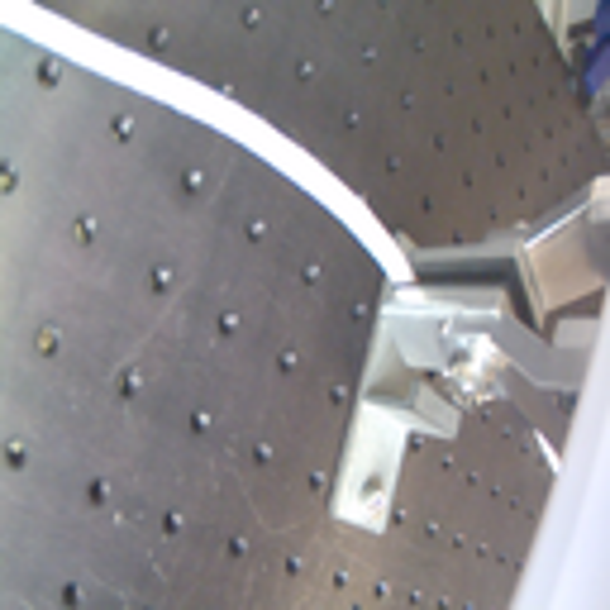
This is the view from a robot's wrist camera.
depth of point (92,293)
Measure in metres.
Approximately 0.130 m
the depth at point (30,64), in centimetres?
Approximately 11.7 cm
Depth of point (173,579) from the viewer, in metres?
Approximately 0.143 m
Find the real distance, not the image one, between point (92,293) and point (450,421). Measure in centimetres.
Approximately 12.6 cm
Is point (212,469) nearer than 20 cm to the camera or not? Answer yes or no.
Yes
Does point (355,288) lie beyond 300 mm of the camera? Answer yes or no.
No
